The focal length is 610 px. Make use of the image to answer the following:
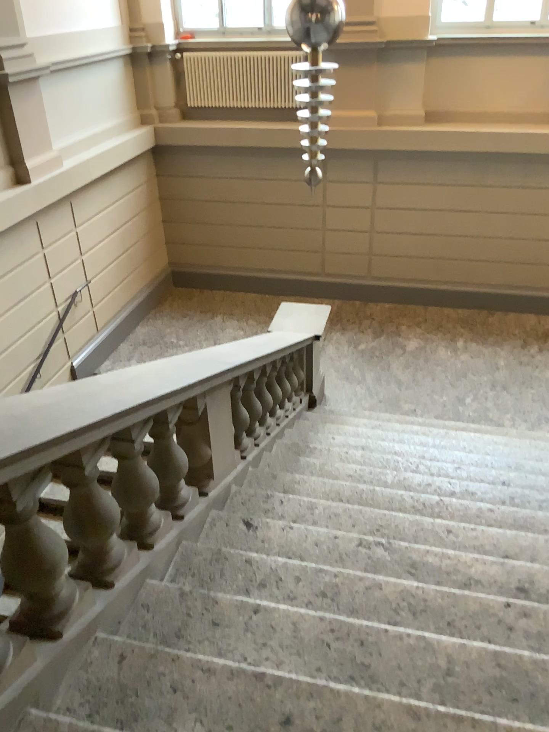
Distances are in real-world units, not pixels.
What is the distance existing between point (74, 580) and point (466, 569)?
5.29 ft

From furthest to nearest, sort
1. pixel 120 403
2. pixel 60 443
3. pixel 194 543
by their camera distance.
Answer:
pixel 194 543 → pixel 120 403 → pixel 60 443

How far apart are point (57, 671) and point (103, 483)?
0.58m

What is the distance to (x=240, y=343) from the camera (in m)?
3.47

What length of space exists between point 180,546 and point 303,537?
59cm

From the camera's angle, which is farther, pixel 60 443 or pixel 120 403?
pixel 120 403

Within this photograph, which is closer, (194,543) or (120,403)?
(120,403)

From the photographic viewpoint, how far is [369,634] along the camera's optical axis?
208cm

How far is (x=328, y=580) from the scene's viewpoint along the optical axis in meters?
2.45

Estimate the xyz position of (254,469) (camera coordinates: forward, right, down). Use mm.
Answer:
(3678, -114, 673)

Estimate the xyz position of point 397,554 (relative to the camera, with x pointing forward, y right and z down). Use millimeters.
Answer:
(2705, 554, 878)

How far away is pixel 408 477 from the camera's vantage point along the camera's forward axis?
3768mm

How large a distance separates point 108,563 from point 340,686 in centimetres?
89

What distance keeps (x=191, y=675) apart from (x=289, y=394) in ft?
10.4

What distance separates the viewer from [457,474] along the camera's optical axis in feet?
12.7

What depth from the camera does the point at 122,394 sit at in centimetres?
196

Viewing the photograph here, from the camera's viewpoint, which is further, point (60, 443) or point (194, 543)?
point (194, 543)

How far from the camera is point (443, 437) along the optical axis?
4.81 m

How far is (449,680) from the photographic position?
187 centimetres

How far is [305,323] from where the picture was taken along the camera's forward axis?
4453 mm

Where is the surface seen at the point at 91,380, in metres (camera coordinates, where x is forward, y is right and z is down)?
(2.04, -0.61, 0.07)

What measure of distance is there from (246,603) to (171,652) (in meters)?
0.39

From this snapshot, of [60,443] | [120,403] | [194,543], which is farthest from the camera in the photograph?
[194,543]
